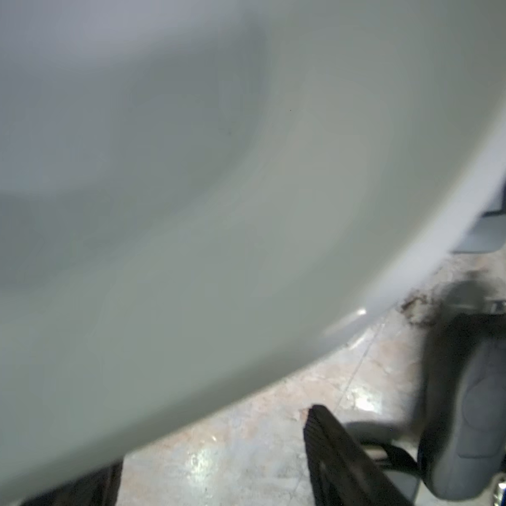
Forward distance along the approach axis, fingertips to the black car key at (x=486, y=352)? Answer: Approximately 1.2 cm.
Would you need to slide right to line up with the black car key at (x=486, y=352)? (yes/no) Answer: yes
